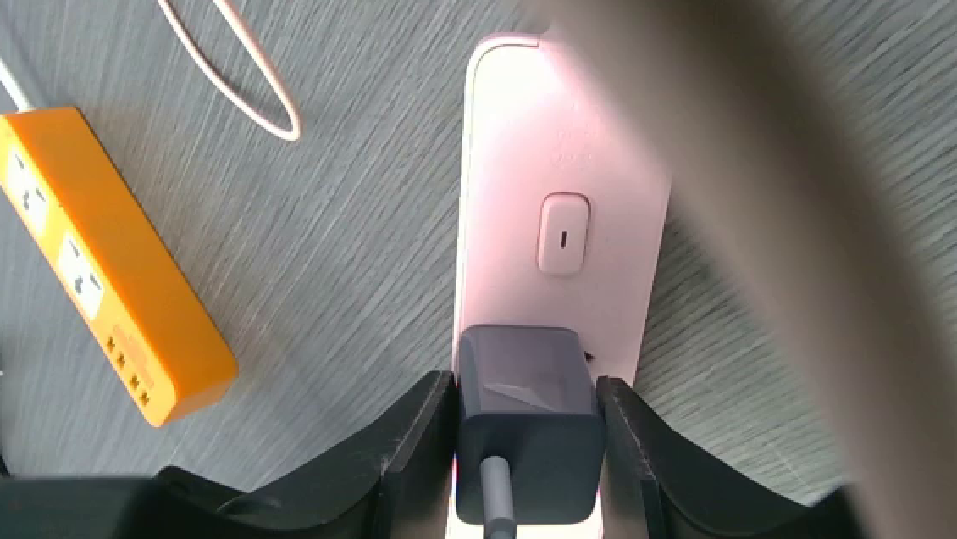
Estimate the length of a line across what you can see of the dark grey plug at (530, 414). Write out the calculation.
Physical size ≈ 4.1 cm
Opposite edges: (528, 522), (532, 327)
Size in pixels = √((532 − 528)² + (522 − 327)²) = 195 px
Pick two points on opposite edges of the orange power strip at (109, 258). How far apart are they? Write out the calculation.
Physical size ≈ 15.7 cm
Opposite edges: (20, 114), (200, 405)
Size in pixels = √((200 − 20)² + (405 − 114)²) = 342 px
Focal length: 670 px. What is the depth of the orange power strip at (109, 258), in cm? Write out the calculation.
Depth = focal length × physical size ÷ size in pixels = 670 × 15.7 ÷ 342 = 30.8 cm
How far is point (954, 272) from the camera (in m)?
0.131
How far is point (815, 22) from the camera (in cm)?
13.0
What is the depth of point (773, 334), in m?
0.156
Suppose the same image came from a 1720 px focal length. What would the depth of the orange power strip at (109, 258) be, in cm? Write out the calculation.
Depth = focal length × physical size ÷ size in pixels = 1720 × 15.7 ÷ 342 = 79.0 cm
